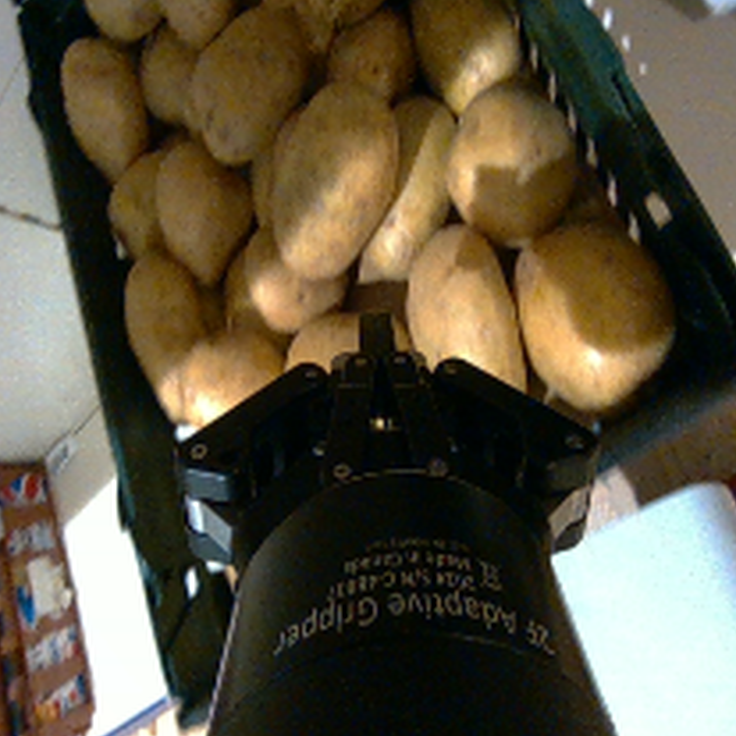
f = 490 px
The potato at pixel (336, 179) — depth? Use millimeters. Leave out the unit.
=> 261
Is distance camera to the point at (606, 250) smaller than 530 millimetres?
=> Yes
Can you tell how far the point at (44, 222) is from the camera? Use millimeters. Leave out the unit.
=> 672
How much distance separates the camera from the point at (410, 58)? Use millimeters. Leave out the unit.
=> 320
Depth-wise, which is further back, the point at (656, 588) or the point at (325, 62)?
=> point at (325, 62)
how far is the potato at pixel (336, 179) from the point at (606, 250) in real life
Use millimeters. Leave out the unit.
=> 138
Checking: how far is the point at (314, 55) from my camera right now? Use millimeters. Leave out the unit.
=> 357
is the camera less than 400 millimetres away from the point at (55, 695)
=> No
